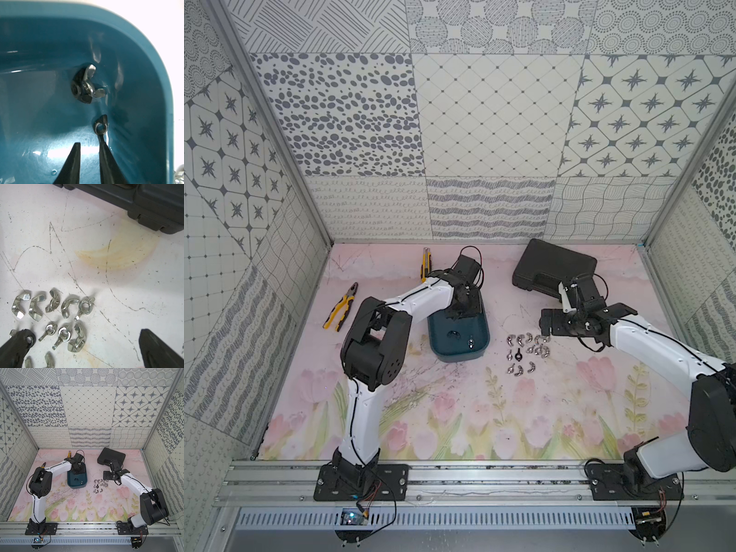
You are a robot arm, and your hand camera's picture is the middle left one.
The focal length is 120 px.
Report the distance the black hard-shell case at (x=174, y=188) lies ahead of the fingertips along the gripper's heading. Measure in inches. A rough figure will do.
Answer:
3
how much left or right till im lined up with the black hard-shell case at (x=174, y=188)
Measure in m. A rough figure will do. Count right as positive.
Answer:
+0.09
